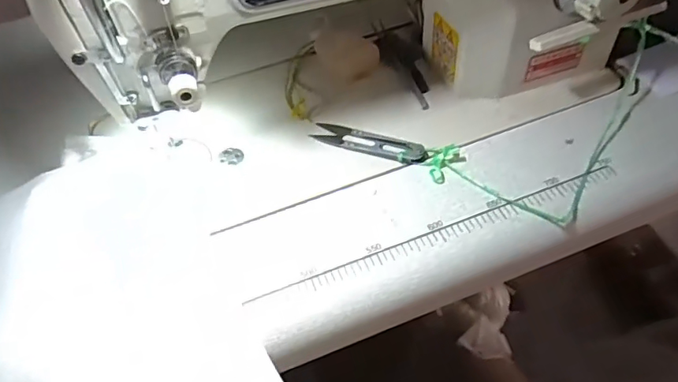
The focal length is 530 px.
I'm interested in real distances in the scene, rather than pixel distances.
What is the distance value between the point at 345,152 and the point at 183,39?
0.530 feet

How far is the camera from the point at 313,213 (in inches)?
15.85

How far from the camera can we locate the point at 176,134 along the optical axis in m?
0.46

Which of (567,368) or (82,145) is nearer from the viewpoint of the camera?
(82,145)

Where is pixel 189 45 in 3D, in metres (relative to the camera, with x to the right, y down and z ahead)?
(-0.095, -0.092, 0.334)

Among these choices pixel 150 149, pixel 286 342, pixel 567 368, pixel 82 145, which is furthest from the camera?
pixel 567 368

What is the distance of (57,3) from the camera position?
29.1 cm

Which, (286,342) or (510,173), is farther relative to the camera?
(510,173)

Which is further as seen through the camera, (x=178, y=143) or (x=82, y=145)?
(x=178, y=143)

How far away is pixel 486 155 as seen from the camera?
16.66 inches

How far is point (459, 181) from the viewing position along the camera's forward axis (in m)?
0.41

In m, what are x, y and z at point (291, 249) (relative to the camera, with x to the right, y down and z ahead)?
(-0.035, 0.042, 0.382)

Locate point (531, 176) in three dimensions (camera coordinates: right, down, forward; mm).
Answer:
(148, -11, 405)

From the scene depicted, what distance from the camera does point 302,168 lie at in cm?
43.2

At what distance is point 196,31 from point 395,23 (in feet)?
0.84

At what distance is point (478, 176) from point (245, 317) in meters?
0.21

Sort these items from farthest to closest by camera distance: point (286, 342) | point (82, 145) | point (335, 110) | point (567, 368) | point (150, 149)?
point (567, 368)
point (335, 110)
point (150, 149)
point (82, 145)
point (286, 342)

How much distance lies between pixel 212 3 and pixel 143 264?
0.17m

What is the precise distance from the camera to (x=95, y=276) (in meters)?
0.33

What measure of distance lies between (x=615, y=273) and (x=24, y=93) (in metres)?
1.05

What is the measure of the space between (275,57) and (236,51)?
4.0 cm

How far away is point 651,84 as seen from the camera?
1.469 ft

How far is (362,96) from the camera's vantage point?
0.48 m
